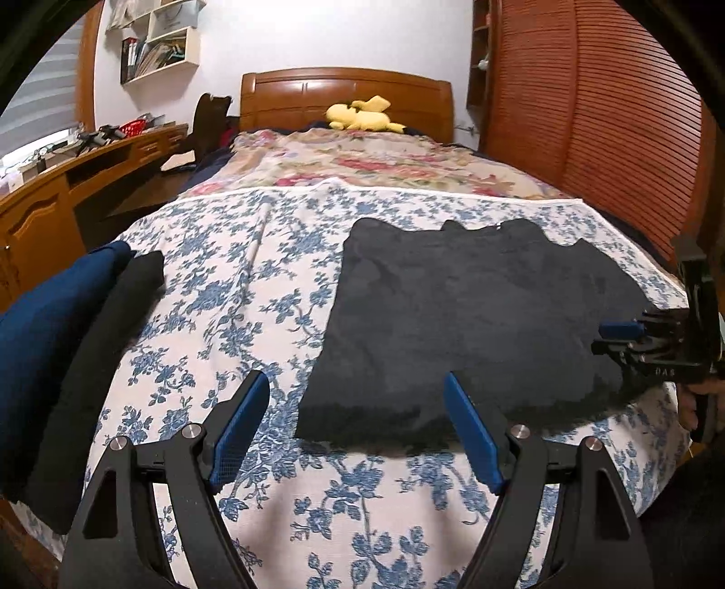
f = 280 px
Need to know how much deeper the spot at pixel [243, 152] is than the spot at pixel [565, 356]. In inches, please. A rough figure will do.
With the spot at pixel [565, 356] set to zero depth, the spot at pixel [243, 152] sits at 33 in.
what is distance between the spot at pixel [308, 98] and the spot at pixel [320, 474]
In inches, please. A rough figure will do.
The straight-line distance between the spot at pixel [308, 98] and the spot at pixel [320, 474] is 71 in.
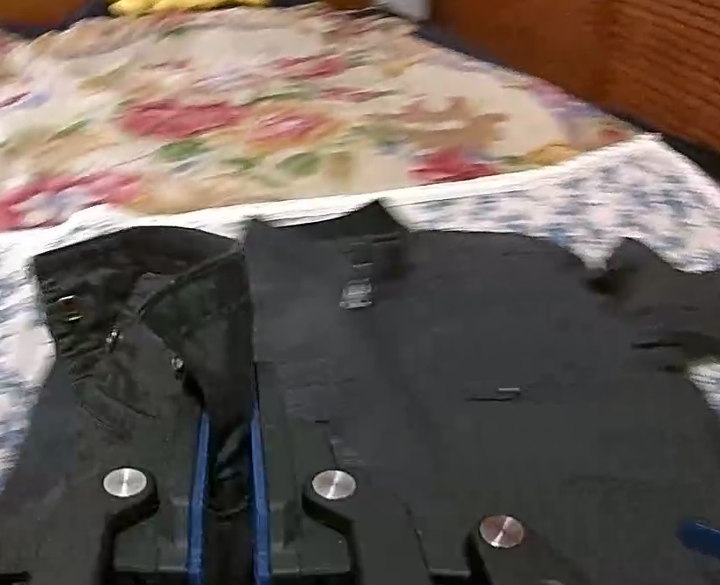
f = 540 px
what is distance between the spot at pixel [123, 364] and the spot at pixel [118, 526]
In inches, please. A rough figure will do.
The straight-line distance between the spot at pixel [123, 364] and the spot at pixel [118, 526] is 2 in.
